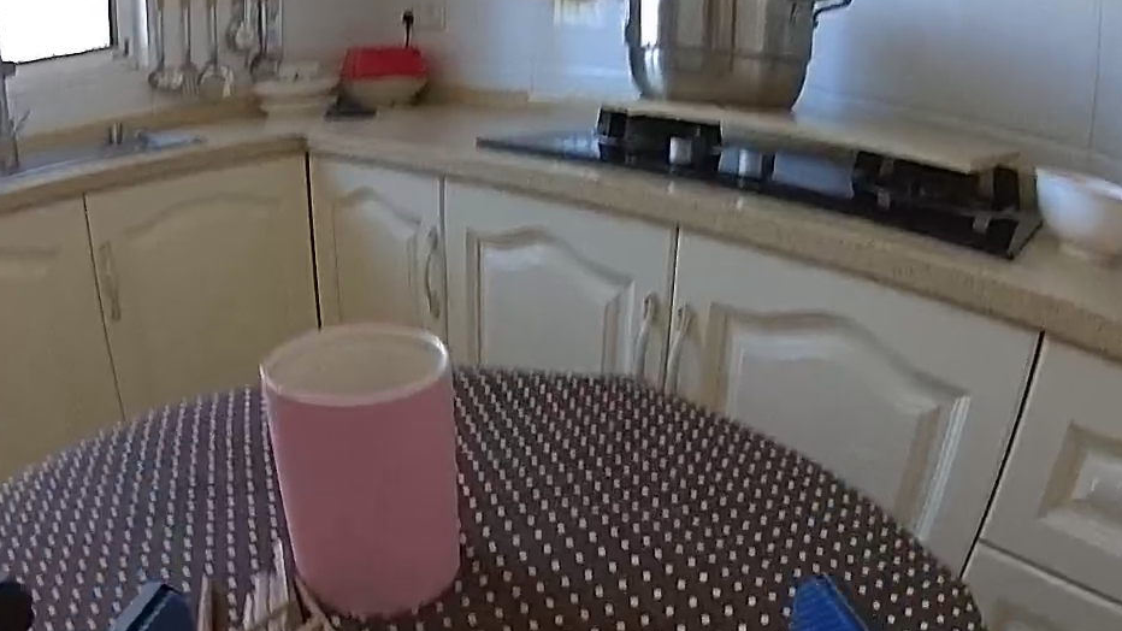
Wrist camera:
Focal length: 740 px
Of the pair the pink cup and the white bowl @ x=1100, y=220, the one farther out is the white bowl.
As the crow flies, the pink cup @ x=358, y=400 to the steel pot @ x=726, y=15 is eighty-four centimetres.
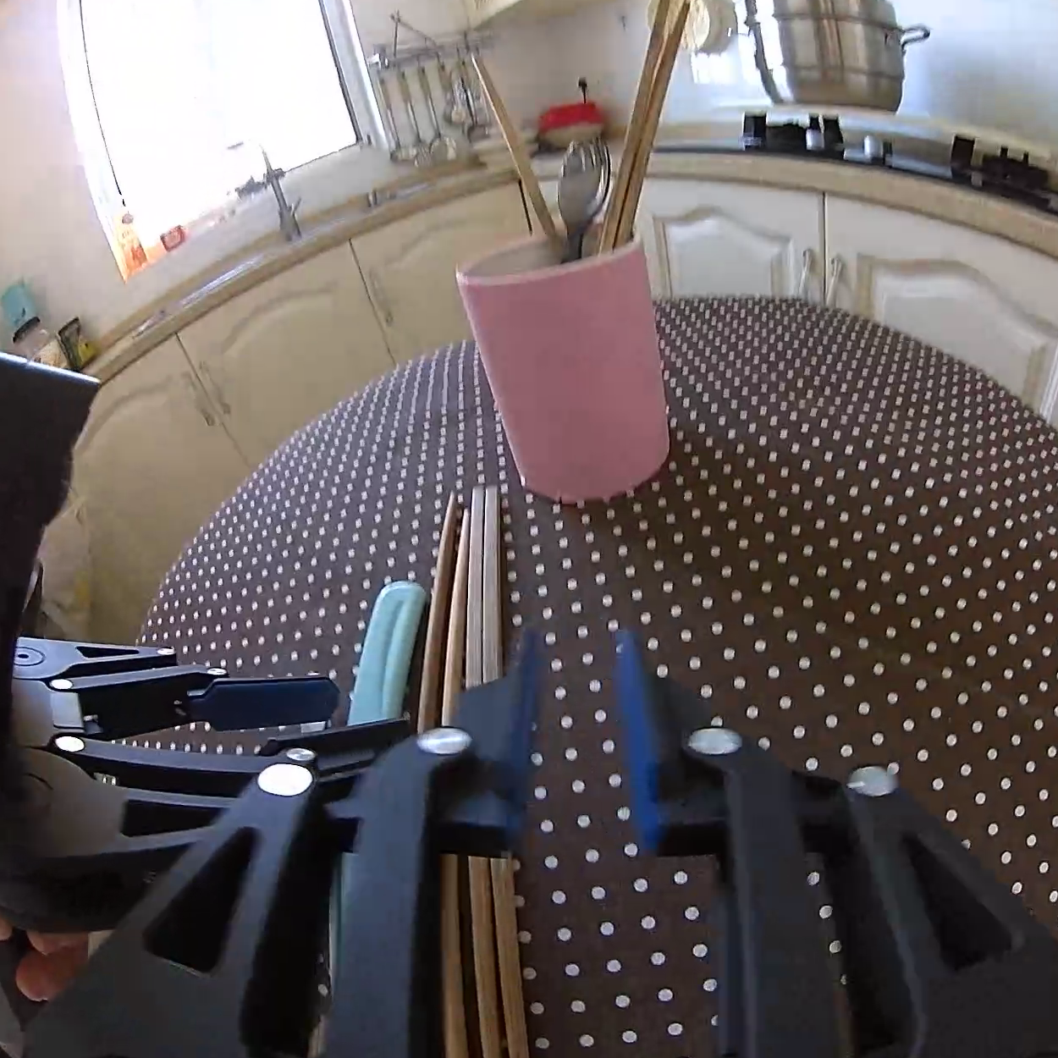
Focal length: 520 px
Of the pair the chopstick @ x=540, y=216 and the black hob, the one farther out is the black hob.
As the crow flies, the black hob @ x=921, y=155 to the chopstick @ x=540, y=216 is seventy-eight centimetres.
